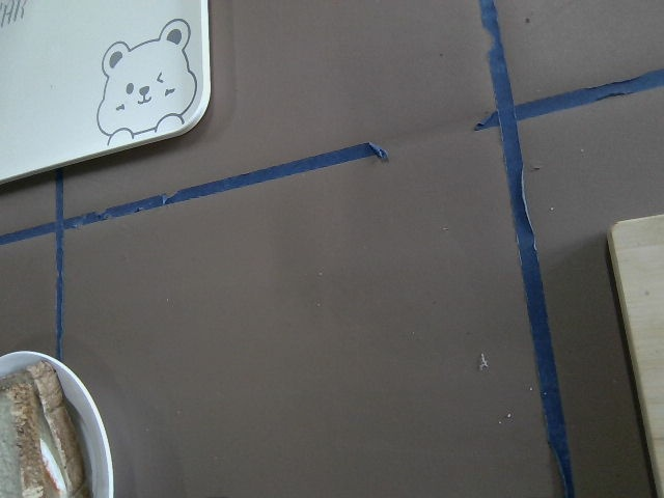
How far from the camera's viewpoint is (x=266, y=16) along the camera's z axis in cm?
38.3

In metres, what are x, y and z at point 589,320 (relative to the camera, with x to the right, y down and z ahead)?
(0.143, 0.041, 0.267)

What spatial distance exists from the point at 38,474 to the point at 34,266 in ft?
0.641

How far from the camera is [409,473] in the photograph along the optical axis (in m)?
0.295

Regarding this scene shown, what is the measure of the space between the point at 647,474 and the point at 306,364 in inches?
8.02

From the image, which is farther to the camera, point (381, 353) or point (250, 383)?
point (250, 383)

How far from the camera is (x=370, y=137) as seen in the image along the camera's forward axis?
334 mm

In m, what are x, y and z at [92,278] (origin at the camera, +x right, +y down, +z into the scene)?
(-0.211, 0.027, 0.420)

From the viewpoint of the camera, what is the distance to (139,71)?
42.9cm

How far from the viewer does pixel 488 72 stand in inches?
12.11

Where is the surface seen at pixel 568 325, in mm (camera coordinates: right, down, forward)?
(133, 44, 271)

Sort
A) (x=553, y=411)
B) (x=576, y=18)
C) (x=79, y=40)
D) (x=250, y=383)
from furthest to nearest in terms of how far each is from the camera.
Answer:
1. (x=79, y=40)
2. (x=250, y=383)
3. (x=576, y=18)
4. (x=553, y=411)

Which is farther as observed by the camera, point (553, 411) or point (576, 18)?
point (576, 18)

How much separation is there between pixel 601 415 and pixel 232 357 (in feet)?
0.787

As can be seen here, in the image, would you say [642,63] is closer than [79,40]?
Yes

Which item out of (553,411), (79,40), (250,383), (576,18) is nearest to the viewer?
(553,411)

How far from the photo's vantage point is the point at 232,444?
1.135 ft

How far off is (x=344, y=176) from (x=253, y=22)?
15.8 centimetres

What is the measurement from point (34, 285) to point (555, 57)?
46.9 cm

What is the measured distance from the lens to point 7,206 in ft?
1.572

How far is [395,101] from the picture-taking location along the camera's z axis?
12.98 inches

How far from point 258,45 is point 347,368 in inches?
10.21

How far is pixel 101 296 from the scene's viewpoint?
0.414 m
